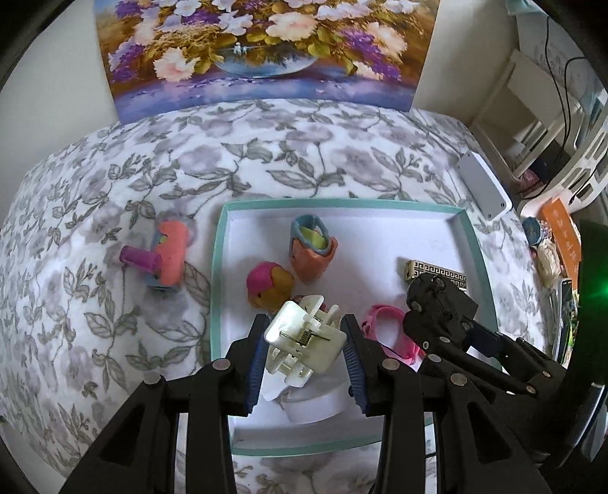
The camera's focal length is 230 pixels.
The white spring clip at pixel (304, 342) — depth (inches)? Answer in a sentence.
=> That's 4.2 inches.
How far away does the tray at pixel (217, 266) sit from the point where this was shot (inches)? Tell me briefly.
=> 7.6 inches.
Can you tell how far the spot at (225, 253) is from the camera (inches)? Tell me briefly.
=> Around 8.5 inches.
